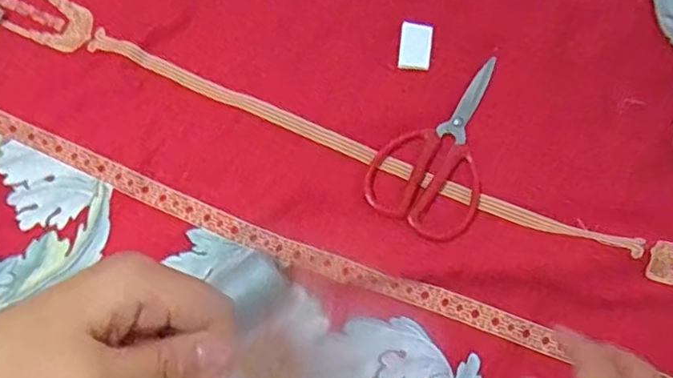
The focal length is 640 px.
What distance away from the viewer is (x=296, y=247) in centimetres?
45.0

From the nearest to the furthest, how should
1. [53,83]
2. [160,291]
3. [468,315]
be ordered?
1. [160,291]
2. [468,315]
3. [53,83]

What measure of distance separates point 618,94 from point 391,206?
0.188 m

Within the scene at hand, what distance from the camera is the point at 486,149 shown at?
0.471 m

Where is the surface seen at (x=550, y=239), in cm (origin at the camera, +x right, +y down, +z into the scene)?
(14.7, 3.5, 43.5)

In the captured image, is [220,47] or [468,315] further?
[220,47]

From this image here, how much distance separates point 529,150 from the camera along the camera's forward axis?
1.558 ft

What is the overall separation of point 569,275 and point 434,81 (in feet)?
0.557

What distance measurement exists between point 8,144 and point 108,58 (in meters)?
0.096

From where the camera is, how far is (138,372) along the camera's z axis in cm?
25.0

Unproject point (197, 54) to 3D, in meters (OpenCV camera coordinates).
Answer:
(-0.107, -0.104, 0.491)

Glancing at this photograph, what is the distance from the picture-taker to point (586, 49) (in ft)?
1.548

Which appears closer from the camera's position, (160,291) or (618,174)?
(160,291)

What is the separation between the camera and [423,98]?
474mm

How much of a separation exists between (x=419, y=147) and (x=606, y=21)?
6.77 inches

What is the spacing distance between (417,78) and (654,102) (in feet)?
0.567

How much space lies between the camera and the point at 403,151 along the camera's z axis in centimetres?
46.5

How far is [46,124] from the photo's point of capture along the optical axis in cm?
47.8

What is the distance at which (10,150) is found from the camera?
474mm

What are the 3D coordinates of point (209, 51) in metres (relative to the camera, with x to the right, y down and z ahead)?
(-0.098, -0.106, 0.491)

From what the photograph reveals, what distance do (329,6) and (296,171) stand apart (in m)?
0.136

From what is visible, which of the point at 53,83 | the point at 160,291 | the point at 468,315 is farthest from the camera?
the point at 53,83
